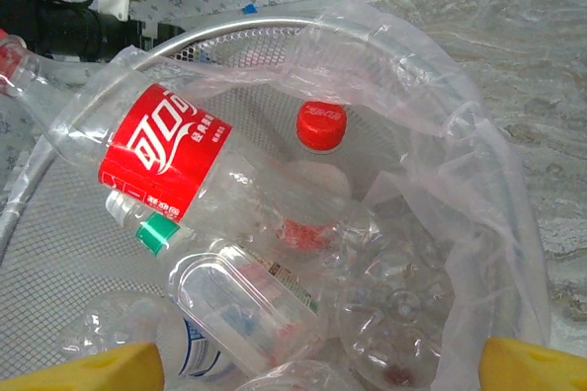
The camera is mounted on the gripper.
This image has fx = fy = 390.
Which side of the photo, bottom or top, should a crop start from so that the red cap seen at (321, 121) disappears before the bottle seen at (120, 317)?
top
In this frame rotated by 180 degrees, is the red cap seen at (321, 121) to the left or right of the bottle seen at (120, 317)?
left
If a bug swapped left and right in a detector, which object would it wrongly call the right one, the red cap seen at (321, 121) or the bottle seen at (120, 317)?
the bottle
